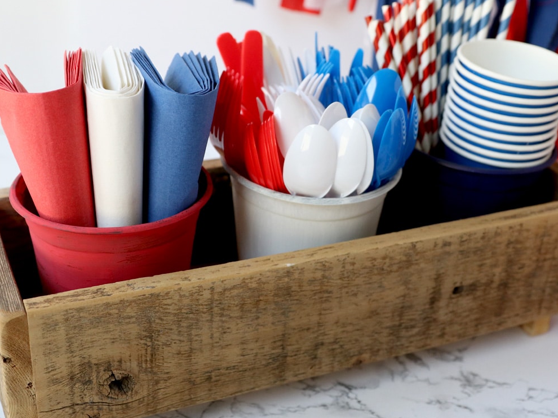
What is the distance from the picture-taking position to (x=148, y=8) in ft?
2.71

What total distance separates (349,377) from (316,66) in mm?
259

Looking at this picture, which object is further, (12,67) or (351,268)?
(12,67)

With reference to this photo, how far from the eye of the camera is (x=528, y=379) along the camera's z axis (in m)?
0.56

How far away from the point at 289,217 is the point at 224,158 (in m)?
0.07

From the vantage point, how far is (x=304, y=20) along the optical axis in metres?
0.87

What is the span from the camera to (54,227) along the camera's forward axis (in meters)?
0.43

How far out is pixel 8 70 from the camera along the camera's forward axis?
16.6 inches

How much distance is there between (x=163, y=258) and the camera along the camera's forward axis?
0.48 m

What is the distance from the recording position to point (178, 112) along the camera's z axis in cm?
43

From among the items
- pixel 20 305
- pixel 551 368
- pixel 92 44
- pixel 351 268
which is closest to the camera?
pixel 20 305

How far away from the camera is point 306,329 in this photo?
492 mm

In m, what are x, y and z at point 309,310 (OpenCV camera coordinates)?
(0.02, 0.07, 0.48)

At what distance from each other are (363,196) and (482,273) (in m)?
0.13

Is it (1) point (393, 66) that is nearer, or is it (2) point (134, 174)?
(2) point (134, 174)

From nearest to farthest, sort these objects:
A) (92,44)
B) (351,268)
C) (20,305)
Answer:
(20,305) → (351,268) → (92,44)

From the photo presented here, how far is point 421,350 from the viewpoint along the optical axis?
0.58 metres

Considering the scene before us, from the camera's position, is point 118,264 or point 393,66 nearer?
point 118,264

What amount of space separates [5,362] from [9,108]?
6.0 inches

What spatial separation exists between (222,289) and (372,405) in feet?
0.55

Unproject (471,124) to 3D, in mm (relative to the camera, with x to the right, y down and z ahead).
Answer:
(163, -72, 572)

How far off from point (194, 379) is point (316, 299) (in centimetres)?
10

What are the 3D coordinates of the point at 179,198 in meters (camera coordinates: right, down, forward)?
(-0.07, -0.01, 0.46)
